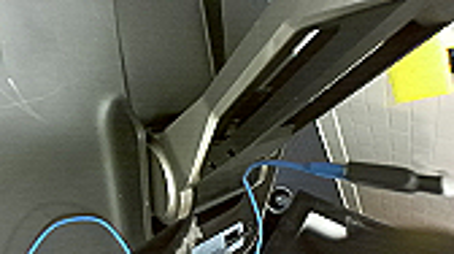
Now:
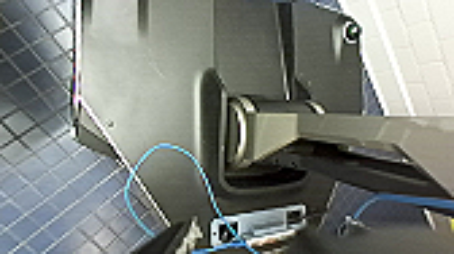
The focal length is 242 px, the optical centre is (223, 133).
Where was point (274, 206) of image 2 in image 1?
[213, 234]
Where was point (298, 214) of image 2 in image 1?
[236, 233]
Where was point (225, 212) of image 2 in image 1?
out of view
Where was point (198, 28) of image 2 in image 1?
[93, 36]
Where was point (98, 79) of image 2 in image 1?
out of view
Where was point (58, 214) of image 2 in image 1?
out of view
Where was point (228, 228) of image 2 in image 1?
out of view
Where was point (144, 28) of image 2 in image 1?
out of view
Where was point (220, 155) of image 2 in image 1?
[145, 212]
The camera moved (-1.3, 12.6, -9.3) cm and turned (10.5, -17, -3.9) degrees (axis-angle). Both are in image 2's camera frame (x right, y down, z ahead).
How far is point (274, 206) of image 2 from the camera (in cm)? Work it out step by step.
Same point in image 1: (213, 234)
Lens distortion: small
With the camera's turn undone = (213, 234) rotated by (-10.5, 17, 3.9) degrees = (280, 297)
Shift in y = 297 - 206 = 91 px
Pixels from centre = 297 - 133 = 164 px
Depth = (focal length * move down - pixels from centre * move ahead) / shift = (242 * 12.6 - 164 * (-9.3)) / 91 = (3049.2 - (-1525.2)) / 91 = 4574.4 / 91 = 50.3 cm
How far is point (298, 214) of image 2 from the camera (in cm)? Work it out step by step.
Same point in image 1: (236, 233)
Lens distortion: small
With the camera's turn undone = (236, 233) rotated by (-10.5, 17, 3.9) degrees = (307, 302)
Shift in y = 302 - 214 = 88 px
Pixels from centre = 302 - 133 = 169 px
Depth = (focal length * move down - pixels from centre * move ahead) / shift = (242 * 12.6 - 169 * (-9.3)) / 88 = (3049.2 - (-1571.7)) / 88 = 4620.9 / 88 = 52.5 cm
